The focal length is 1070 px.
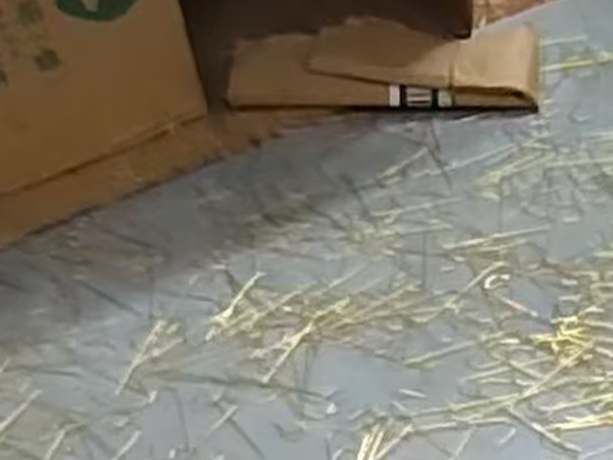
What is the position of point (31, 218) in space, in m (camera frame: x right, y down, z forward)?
(-0.164, -0.006, 0.648)

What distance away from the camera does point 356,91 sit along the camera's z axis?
701 mm

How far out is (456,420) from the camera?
46.3 centimetres

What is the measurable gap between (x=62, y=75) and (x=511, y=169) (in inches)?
10.88

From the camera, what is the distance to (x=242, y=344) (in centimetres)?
52.7

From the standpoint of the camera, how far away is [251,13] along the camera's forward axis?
77.6cm

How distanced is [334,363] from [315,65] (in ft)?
0.86

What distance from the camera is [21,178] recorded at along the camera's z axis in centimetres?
67.3

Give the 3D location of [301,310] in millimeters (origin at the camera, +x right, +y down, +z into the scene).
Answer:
(-2, 41, 543)

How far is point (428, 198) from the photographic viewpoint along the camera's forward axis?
0.61m

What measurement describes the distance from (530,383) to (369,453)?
0.08 metres

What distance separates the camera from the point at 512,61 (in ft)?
2.28

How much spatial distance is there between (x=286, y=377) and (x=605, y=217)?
0.20 metres

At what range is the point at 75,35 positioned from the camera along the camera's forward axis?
0.66 metres

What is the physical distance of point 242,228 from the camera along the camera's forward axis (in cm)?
61.4

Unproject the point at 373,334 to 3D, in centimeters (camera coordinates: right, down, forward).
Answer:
(3.3, 5.2, 51.9)

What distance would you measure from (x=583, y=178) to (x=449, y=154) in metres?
0.09
